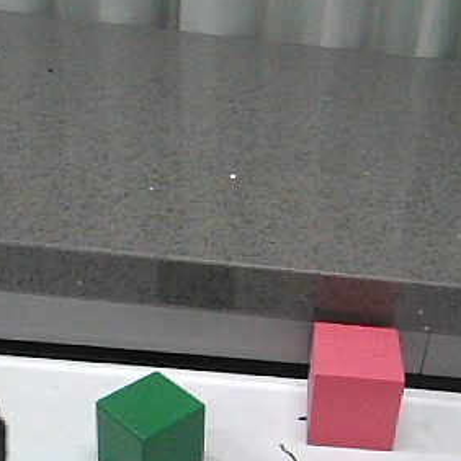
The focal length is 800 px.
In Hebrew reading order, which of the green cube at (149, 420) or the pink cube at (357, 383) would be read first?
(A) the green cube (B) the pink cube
(B)
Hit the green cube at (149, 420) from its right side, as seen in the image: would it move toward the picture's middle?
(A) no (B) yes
(A)
